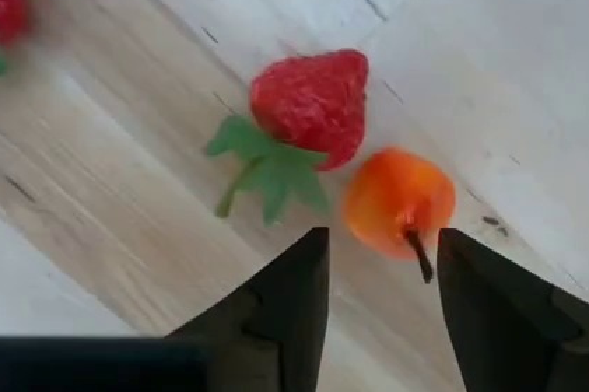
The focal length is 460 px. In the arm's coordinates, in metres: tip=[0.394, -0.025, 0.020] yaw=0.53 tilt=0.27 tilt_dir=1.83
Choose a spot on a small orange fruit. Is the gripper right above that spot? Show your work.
Small orange fruit: at (399, 199)
Spot straight below the gripper: (377, 232)
Gap right in the picture: about 0.006 m
Gap up in the picture: about 0.009 m
Picture right, in the arm's axes = (cos(yaw), sin(yaw)) = (cos(0.53), sin(0.53)) = (0.863, 0.506)
Picture up, in the arm's axes = (-sin(yaw), cos(yaw)) = (-0.506, 0.863)
Move = gap right * picture right + gap up * picture up = 0.006 * (0.863, 0.506) + 0.009 * (-0.506, 0.863) = (0.001, 0.011) m
New position = tip + move = (0.394, -0.025) + (0.001, 0.011) = (0.395, -0.014) m
Distance to move = sqrt(0.001^2 + 0.011^2) = 0.011 m
Lined up (within 0.02 m)? 0.011 < 0.02, so yes
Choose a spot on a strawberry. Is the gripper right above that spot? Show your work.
Strawberry: at (311, 102)
Spot straight below the gripper: (377, 232)
Gap right in the picture: about -0.018 m
Gap up in the picture: about 0.035 m
Picture right, in the arm's axes = (cos(yaw), sin(yaw)) = (cos(0.53), sin(0.53)) = (0.863, 0.506)
Picture up, in the arm's axes = (-sin(yaw), cos(yaw)) = (-0.506, 0.863)
Move = gap right * picture right + gap up * picture up = -0.018 * (0.863, 0.506) + 0.035 * (-0.506, 0.863) = (-0.033, 0.021) m
New position = tip + move = (0.394, -0.025) + (-0.033, 0.021) = (0.361, -0.004) m
Distance to move = sqrt((-0.033)^2 + 0.021^2) = 0.039 m
Lined up (within 0.02 m)? 0.039 >= 0.02, so no
